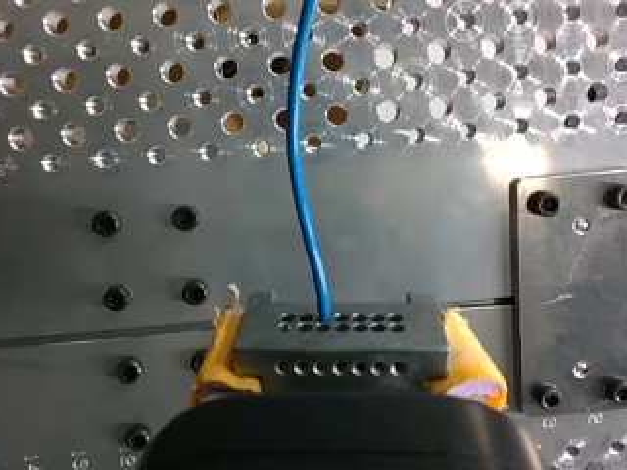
Q: which one is more distant the spot at (398, 353) or the spot at (506, 365)
A: The spot at (506, 365) is the farther one.
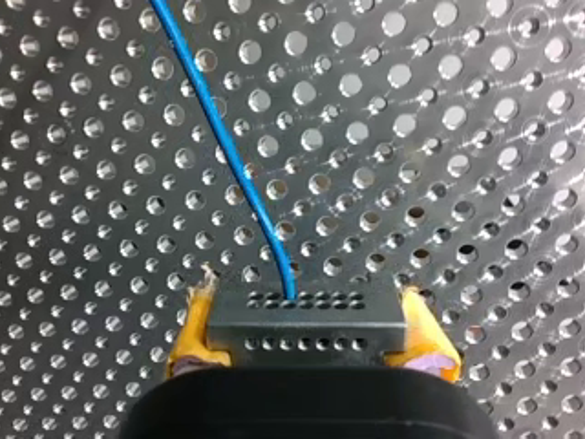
Q: which one is more distant the spot at (21, 200) or the spot at (253, 39)
A: The spot at (21, 200) is the farther one.
